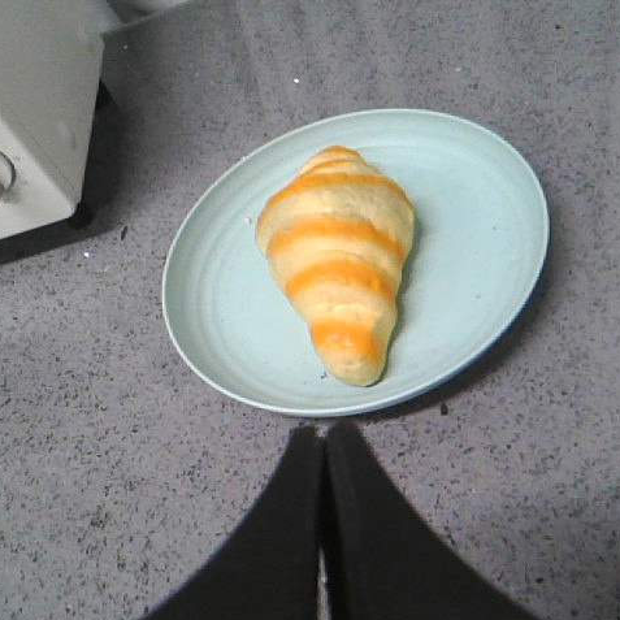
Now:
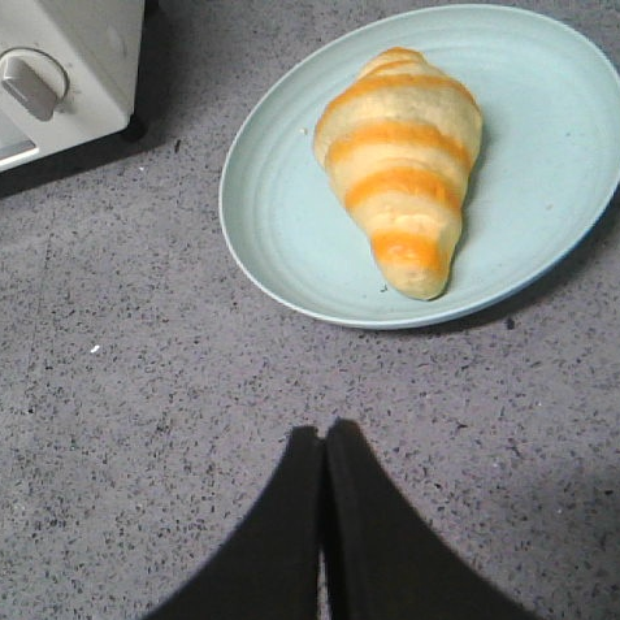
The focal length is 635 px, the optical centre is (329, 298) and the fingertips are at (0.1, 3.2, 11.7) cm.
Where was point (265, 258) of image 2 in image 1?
[207, 344]
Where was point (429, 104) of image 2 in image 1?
[363, 201]
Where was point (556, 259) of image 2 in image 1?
[486, 346]
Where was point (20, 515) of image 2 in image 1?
out of view
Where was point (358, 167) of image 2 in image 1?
[297, 258]
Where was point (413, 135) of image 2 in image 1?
[349, 229]
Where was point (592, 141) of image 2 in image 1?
[515, 235]
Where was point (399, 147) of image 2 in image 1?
[336, 240]
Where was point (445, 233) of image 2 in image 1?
[380, 322]
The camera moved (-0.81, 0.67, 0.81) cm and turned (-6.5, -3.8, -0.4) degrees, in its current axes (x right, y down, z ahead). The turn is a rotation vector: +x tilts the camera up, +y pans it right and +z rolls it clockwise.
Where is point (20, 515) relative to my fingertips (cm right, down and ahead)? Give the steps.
Same point in image 1: out of view, so can't triangulate
Estimated depth ≈ 30.3 cm
Right of the camera ≈ -14.6 cm
Down from the camera ≈ 10.2 cm
From the fingertips = (right, down, depth) - fingertips = (-14.6, 10.2, 30.3) - (0.1, 3.2, 11.7) = (-14.7, 7.0, 18.6) cm
Would closing now pinch that exact spot? no
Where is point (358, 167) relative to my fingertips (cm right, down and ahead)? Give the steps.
Same point in image 1: (297, 258)
Lens distortion: small
Corrected for the turn = (297, 258) rotated by (6.5, 3.8, 0.4) degrees = (340, 185)
Shift in x = 340 - 358 = -18 px
Pixels from centre = 340 - 329 = 11 px
Depth = (focal length × move right - pixels from centre × move ahead) / shift = (635 × (-0.81) - 11 × 0.81) / (-18) = (-514.35 - 8.91) / (-18) = -523.26 / (-18) = 29.1 cm
Right of the camera = (x - centre x) × depth / focal length = (358 - 329) × 29.1 / 635 = 1.3 cm
Down from the camera = (y - centre y) × depth / focal length = (167 - 298) × 29.1 / 635 = -6.0 cm
From the fingertips = (right, down, depth) - fingertips = (1.3, -6.0, 29.1) - (0.1, 3.2, 11.7) = (1.2, -9.2, 17.4) cm
Would closing now pinch that exact spot? no
